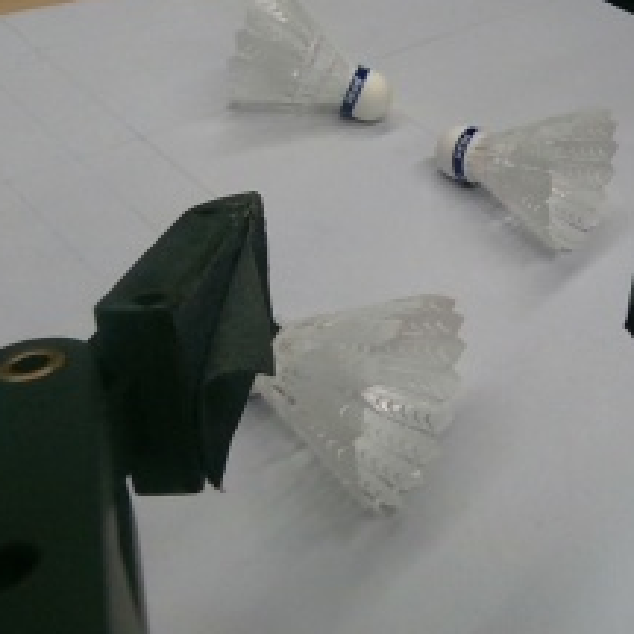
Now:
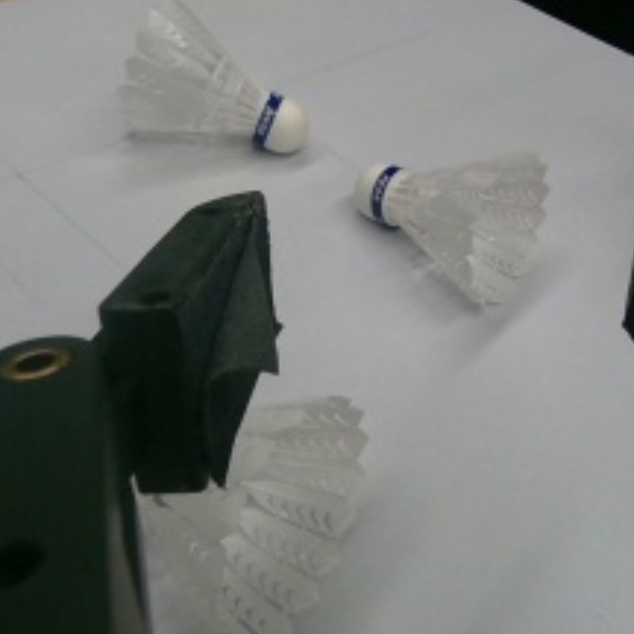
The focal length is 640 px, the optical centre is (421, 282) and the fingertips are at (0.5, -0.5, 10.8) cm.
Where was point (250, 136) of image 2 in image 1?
[339, 106]
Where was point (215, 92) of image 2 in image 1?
[310, 65]
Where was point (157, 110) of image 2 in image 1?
[258, 81]
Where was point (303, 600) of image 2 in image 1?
[410, 480]
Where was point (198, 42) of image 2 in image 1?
[296, 18]
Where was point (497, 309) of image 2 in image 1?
[570, 255]
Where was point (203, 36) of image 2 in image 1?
[301, 13]
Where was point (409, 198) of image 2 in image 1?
[489, 153]
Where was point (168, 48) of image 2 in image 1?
[271, 23]
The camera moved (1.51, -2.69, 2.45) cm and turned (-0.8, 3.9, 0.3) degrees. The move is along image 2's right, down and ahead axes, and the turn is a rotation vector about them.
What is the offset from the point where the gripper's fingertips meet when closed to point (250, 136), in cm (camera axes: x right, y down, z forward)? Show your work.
Same point in image 1: (339, 106)
Lens distortion: small
Corrected for the turn = (339, 106) rotated by (0.8, -3.9, -0.3) degrees = (293, 95)
Disparity in x = 293 - 250 = 43 px
Pixels from centre = 293 - 421 = -128 px
Depth = (focal length × move right - pixels from centre × move ahead) / disparity = (640 × 1.51 - (-128) × 2.45) / 43 = (966.4 - (-313.6)) / 43 = 1280 / 43 = 29.8 cm
Right of the camera = (x - centre x) × depth / focal length = (250 - 421) × 29.8 / 640 = -8.0 cm
Down from the camera = (y - centre y) × depth / focal length = (136 - 282) × 29.8 / 640 = -6.8 cm
Offset = (right, down, depth) - fingertips = (-8.0, -6.8, 29.8) - (0.5, -0.5, 10.8) = (-8.5, -6.3, 19.0) cm
Is that point where the fingertips would close? no
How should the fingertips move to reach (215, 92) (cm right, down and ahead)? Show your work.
Same point in image 1: (310, 65)
Lens distortion: small
Corrected for the turn = (310, 65) rotated by (0.8, -3.9, -0.3) degrees = (263, 52)
Disparity in x = 263 - 215 = 48 px
Pixels from centre = 263 - 421 = -158 px
Depth = (focal length × move right - pixels from centre × move ahead) / disparity = (640 × 1.51 - (-158) × 2.45) / 48 = (966.4 - (-387.1)) / 48 = 1353.5 / 48 = 28.2 cm
Right of the camera = (x - centre x) × depth / focal length = (215 - 421) × 28.2 / 640 = -9.1 cm
Down from the camera = (y - centre y) × depth / focal length = (92 - 282) × 28.2 / 640 = -8.4 cm
Offset = (right, down, depth) - fingertips = (-9.1, -8.4, 28.2) - (0.5, -0.5, 10.8) = (-9.6, -7.9, 17.4) cm
Is that point where the fingertips would close? no
